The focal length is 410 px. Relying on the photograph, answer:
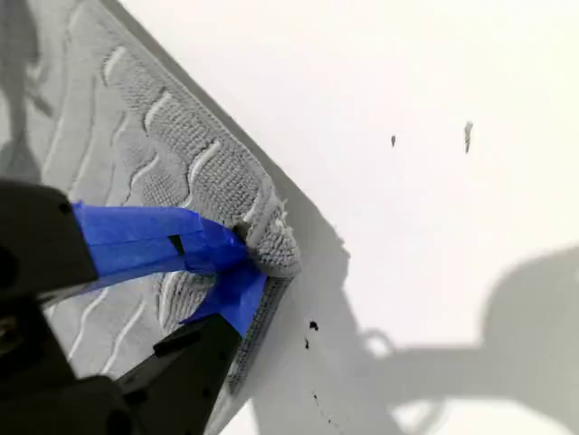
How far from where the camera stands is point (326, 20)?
13.9 cm

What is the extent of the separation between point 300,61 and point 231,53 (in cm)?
3.0

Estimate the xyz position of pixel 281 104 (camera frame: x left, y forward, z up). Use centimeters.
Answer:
(0.4, 15.2, 4.2)

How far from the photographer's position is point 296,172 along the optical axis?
0.506ft

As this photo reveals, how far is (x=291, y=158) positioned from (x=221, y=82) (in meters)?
0.04

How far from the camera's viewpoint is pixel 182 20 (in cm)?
16.6

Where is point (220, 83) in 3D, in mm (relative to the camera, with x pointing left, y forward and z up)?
(29, 162, 53)

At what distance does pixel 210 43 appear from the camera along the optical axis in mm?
161

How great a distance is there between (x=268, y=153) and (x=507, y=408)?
0.12m

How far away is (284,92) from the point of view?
151mm

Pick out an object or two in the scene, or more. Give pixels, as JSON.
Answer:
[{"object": "towel", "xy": [137, 137]}]

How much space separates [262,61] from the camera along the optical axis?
0.15 metres

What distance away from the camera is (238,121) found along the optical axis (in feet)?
0.53

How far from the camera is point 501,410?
0.13 m
